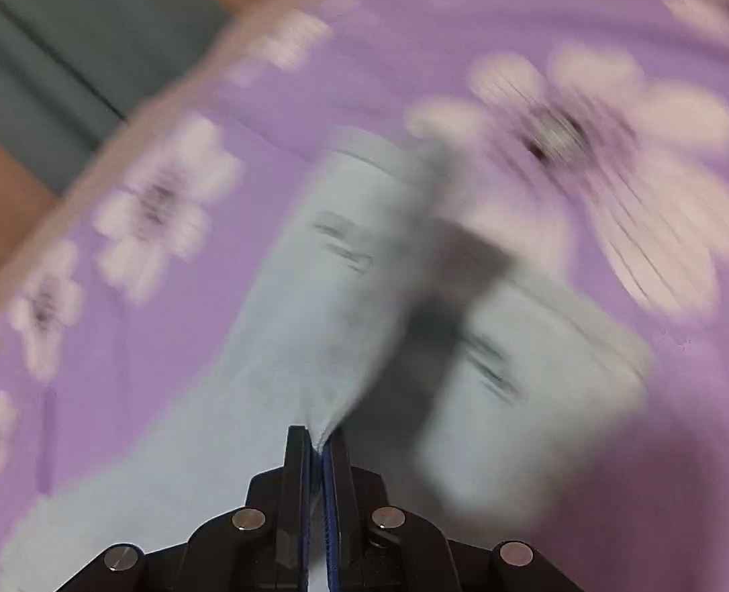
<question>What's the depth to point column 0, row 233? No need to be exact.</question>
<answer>105 cm.</answer>
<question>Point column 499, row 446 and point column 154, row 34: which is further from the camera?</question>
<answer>Point column 154, row 34.</answer>
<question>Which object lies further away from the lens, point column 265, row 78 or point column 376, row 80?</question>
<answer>Point column 265, row 78.</answer>
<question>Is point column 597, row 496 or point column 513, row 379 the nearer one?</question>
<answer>Point column 597, row 496.</answer>
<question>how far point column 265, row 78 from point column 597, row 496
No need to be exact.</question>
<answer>56 cm.</answer>
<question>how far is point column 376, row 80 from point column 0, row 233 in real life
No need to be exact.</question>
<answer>146 cm.</answer>
